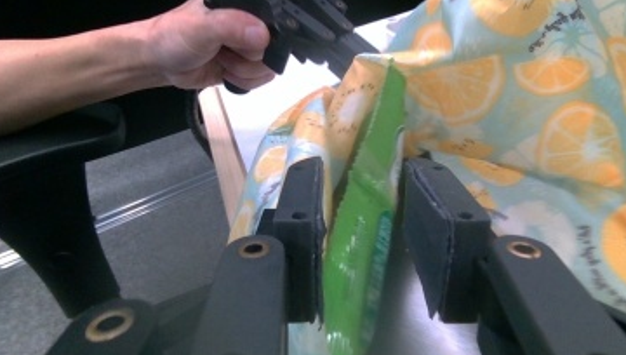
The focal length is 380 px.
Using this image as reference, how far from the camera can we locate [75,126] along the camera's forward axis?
36.0 cm

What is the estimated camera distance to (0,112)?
0.332 m

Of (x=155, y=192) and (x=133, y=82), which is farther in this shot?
(x=155, y=192)

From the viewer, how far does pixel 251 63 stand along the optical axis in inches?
11.00

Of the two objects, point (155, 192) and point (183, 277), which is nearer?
point (183, 277)

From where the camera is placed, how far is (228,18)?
0.748 feet

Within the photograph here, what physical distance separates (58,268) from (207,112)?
0.239 meters

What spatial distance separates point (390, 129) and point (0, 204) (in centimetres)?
38.0

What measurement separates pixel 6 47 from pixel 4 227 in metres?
0.171

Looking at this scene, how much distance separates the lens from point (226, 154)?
39.8cm

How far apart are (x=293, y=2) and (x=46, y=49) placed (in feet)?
0.697

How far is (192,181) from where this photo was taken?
57.74 inches

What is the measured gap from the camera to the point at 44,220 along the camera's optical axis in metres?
0.389

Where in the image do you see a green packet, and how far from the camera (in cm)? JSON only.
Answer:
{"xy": [359, 244], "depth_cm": 11.7}

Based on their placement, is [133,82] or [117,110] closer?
[133,82]

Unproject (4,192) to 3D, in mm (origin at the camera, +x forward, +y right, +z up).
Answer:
(340, -267, -13)

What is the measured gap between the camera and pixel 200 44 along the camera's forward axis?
0.254 m

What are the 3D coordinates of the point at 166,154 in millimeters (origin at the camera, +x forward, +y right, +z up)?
(1635, -623, 101)
